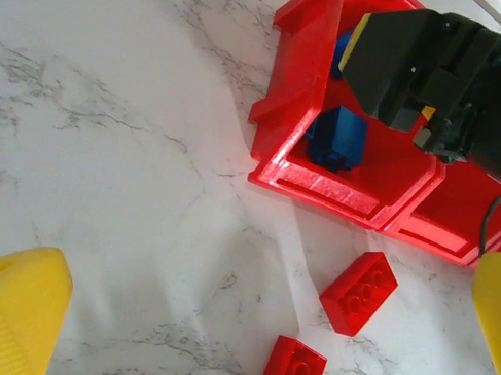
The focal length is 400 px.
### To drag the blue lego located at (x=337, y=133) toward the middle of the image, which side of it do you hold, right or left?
left

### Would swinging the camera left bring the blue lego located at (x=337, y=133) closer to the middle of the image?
no

